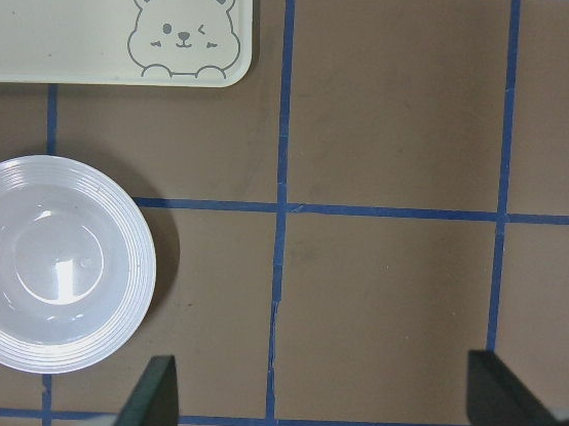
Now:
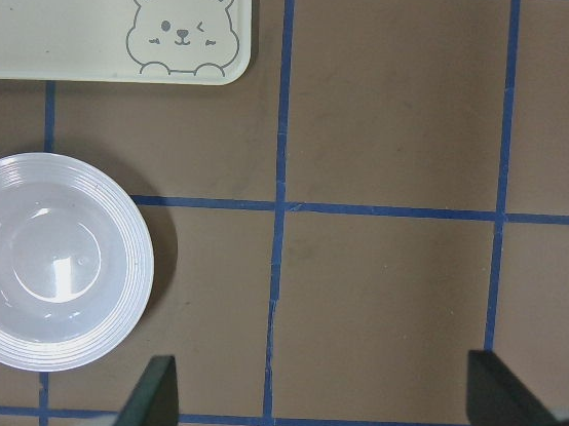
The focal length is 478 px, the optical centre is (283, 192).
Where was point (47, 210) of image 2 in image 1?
[50, 213]
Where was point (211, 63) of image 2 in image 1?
[212, 65]
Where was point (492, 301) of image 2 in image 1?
[494, 301]
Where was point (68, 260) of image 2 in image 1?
[70, 262]
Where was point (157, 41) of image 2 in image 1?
[159, 44]
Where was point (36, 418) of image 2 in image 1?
[39, 420]
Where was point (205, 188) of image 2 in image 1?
[207, 190]
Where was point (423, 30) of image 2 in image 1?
[424, 31]
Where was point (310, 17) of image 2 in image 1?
[311, 19]
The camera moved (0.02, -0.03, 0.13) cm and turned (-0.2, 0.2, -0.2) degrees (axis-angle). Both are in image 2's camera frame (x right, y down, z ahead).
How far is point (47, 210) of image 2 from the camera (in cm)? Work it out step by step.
Same point in image 1: (50, 213)
Lens distortion: small
Corrected for the turn = (50, 213) rotated by (0.2, -0.2, 0.2) degrees = (48, 211)
Disparity in x = 48 − 47 = 1 px, too small to triangulate
Depth by eye ≈ 49.7 cm
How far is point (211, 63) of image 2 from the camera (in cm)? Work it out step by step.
Same point in image 1: (212, 65)
Lens distortion: small
Corrected for the turn = (212, 65) rotated by (0.2, -0.2, 0.2) degrees = (211, 63)
Disparity in x = 211 − 211 = 0 px, too small to triangulate
Depth by eye ≈ 49.7 cm
